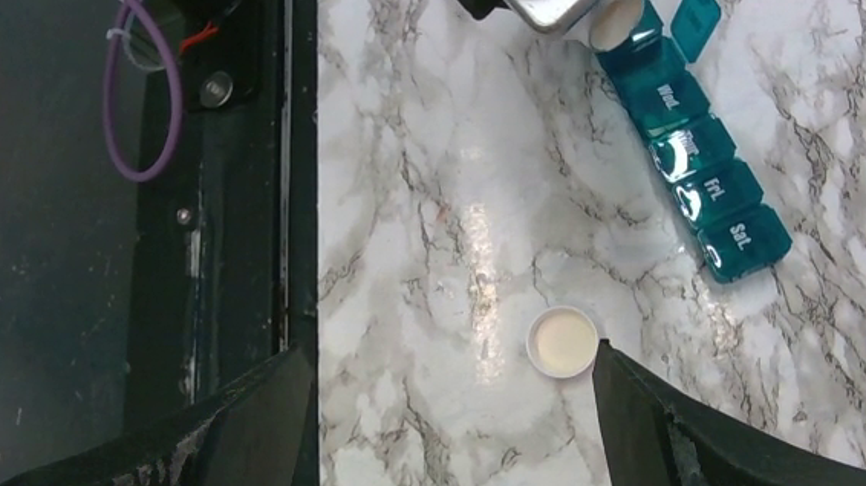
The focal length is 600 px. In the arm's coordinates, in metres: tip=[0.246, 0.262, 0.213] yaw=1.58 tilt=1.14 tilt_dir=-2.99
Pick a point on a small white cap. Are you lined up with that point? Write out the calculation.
Small white cap: pixel (563, 336)
Going straight down, the gripper lands at: (567, 407)
Offset right in the image ≈ -0.001 m
Offset up in the image ≈ 0.039 m
Image right, in the arm's axes = (cos(yaw), sin(yaw)) = (cos(1.58), sin(1.58)) = (-0.009, 1.000)
Image up, in the arm's axes = (-sin(yaw), cos(yaw)) = (-1.000, -0.009)
Move = offset right × image right + offset up × image up = -0.001 × (-0.009, 1.000) + 0.039 × (-1.000, -0.009) = (-0.039, -0.001) m
Target = tip + move = (0.246, 0.262) + (-0.039, -0.001) = (0.207, 0.261) m
Length of the move = √((-0.039)² + (-0.001)²) = 0.039 m
Lined up (within 0.02 m)? 0.039 ≥ 0.02, so no
